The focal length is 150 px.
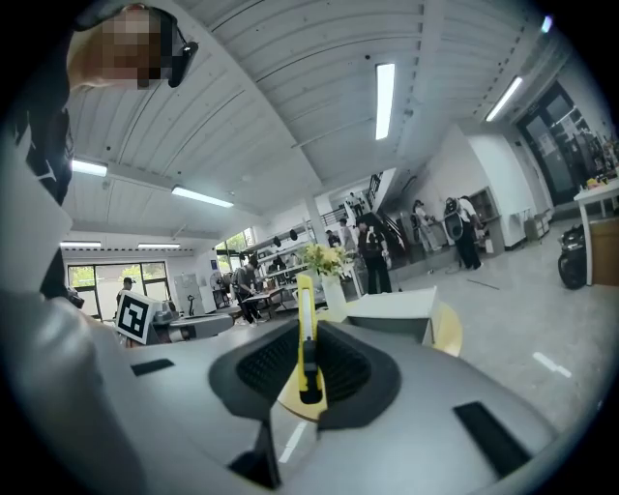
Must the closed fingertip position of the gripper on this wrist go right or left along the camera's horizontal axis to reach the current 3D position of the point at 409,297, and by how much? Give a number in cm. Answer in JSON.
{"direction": "right", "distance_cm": 30.1}

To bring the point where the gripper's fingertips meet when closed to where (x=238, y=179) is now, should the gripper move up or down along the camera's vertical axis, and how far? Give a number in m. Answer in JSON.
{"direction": "up", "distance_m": 1.450}

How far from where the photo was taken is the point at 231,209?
354.3cm

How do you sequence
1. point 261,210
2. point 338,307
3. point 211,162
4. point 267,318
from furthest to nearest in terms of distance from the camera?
point 261,210, point 267,318, point 211,162, point 338,307

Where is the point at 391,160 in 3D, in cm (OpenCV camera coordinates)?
(201.1, -225.8, 308.8)

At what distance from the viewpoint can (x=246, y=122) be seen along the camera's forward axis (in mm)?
1487

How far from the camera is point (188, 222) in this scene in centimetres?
327.0

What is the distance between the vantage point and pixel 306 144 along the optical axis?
7.397ft

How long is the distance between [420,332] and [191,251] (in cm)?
715.4

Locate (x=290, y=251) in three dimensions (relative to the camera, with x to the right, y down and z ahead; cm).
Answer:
(-50.5, 7.5, 339.6)

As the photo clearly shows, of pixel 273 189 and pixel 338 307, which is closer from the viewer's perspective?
pixel 338 307

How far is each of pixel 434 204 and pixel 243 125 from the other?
17.166ft

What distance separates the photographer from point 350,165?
324.7 cm

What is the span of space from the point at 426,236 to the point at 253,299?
4.951 m

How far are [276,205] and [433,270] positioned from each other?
4.477 meters

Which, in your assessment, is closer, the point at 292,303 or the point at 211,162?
the point at 211,162

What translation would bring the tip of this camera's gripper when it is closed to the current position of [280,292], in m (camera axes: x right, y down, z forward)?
(-0.705, 0.921, 3.007)

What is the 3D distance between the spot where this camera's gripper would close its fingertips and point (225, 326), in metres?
0.203

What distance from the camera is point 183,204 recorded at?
2519mm

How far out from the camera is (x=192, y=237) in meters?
3.815

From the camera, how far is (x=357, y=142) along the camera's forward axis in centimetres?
246.4

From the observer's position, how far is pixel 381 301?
0.440 metres

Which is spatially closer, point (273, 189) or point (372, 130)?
point (372, 130)

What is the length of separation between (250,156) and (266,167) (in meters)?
0.451

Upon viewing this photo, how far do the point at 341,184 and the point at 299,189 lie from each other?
1.143 m

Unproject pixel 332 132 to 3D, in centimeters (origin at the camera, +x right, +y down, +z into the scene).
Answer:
(34.9, -200.7, 211.2)

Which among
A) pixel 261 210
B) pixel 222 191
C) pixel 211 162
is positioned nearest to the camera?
pixel 211 162
